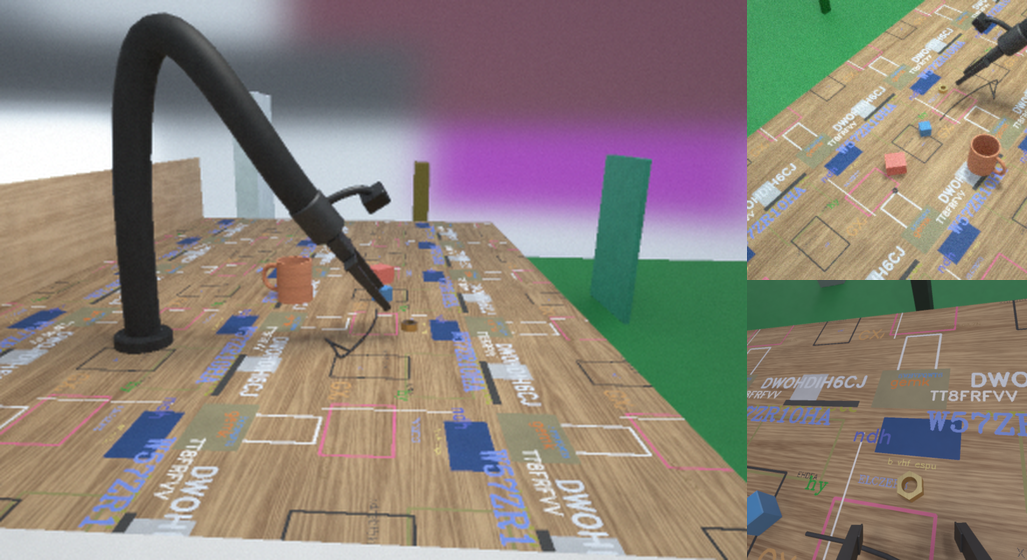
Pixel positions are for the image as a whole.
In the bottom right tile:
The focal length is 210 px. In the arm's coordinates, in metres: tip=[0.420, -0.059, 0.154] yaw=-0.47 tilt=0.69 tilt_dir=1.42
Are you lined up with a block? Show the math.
Block: pixel (756, 514)
Where the gripper would land if it went straight down: (922, 538)
Error right in the image ≈ -0.166 m
Error up in the image ≈ 0.027 m
Image right, in the arm's axes = (cos(yaw), sin(yaw)) = (cos(-0.47), sin(-0.47)) = (0.892, -0.453)
Image up, in the arm's axes = (-sin(yaw), cos(yaw)) = (0.453, 0.892)
Move = error right · image right + error up · image up = -0.166 · (0.892, -0.453) + 0.027 · (0.453, 0.892) = (-0.136, 0.099) m
New position = tip + move = (0.420, -0.059) + (-0.136, 0.099) = (0.284, 0.040) m
Distance to move = √((-0.136)² + 0.099²) = 0.168 m
Lined up (within 0.02 m)? 0.168 ≥ 0.02, so no
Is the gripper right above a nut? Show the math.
Nut: pixel (904, 481)
Where the gripper would land if it went straight down: (922, 538)
Error right in the image ≈ -0.012 m
Error up in the image ≈ 0.053 m
Image right, in the arm's axes = (cos(yaw), sin(yaw)) = (cos(-0.47), sin(-0.47)) = (0.892, -0.453)
Image up, in the arm's axes = (-sin(yaw), cos(yaw)) = (0.453, 0.892)
Move = error right · image right + error up · image up = -0.012 · (0.892, -0.453) + 0.053 · (0.453, 0.892) = (0.013, 0.053) m
New position = tip + move = (0.420, -0.059) + (0.013, 0.053) = (0.433, -0.006) m
Distance to move = √(0.013² + 0.053²) = 0.055 m
Lined up (within 0.02 m)? 0.055 ≥ 0.02, so no
